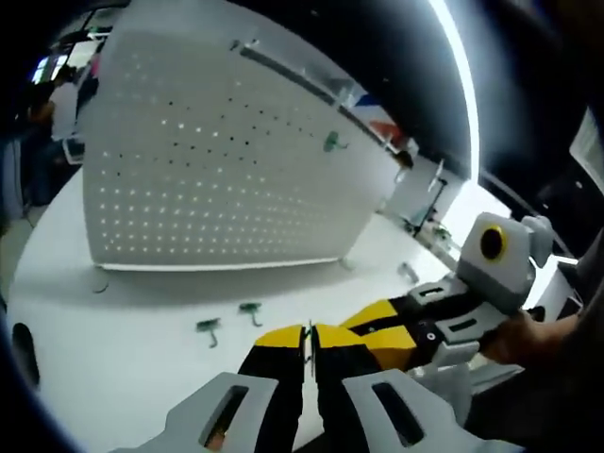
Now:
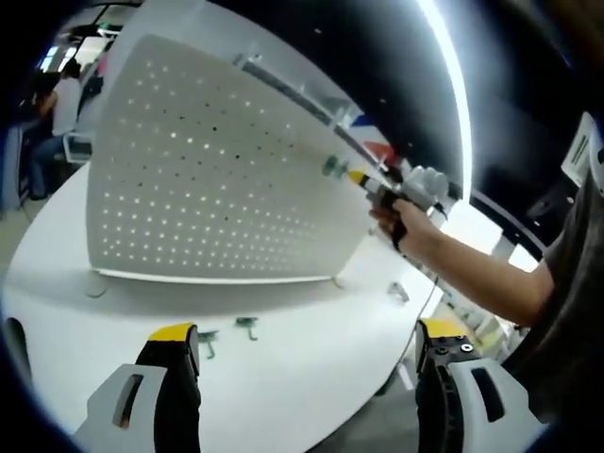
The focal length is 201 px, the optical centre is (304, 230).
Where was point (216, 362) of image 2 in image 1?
[219, 351]
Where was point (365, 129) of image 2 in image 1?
[370, 109]
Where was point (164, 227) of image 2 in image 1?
[162, 217]
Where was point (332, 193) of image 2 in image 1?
[335, 173]
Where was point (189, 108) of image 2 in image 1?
[178, 94]
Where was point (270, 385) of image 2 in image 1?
hidden
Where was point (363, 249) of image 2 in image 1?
[371, 229]
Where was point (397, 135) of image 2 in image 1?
[403, 114]
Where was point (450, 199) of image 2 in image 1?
[459, 179]
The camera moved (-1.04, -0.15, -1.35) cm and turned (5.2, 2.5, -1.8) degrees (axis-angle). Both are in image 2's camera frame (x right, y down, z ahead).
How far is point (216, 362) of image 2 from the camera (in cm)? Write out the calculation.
In image 1: (219, 351)
Lens distortion: too large to triangulate
Depth by eye ≈ 23.2 cm
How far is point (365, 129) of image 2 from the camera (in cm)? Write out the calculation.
In image 1: (370, 109)
Lens distortion: too large to triangulate
Depth by eye ≈ 364.3 cm
